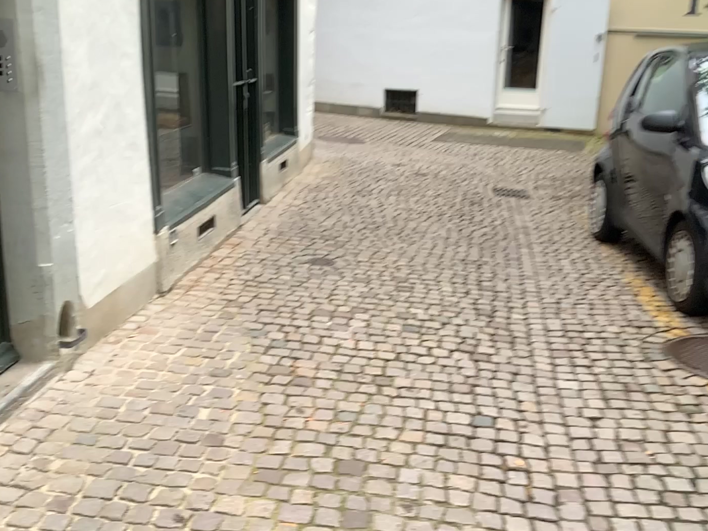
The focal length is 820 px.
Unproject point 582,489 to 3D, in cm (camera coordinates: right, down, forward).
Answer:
(80, 79, 283)

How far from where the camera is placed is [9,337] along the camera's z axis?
330cm

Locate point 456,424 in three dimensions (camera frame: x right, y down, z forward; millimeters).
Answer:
(416, 643, 3282)

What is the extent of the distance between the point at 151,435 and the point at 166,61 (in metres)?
2.23

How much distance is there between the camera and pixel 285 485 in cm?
277

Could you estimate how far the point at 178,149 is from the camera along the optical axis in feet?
15.9

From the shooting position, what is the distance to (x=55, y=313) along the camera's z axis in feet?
11.3

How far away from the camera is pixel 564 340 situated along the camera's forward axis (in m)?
4.27

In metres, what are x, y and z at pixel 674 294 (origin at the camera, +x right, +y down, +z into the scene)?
(1.91, 0.18, 4.85)

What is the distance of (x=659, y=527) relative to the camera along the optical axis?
2.61 meters

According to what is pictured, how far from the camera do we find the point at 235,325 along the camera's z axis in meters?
4.22

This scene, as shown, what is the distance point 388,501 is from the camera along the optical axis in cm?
271

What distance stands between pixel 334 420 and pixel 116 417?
85 cm

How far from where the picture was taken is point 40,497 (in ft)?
8.57

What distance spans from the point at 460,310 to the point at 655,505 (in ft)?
6.76

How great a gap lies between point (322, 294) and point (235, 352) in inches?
40.3

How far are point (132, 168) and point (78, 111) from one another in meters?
0.61
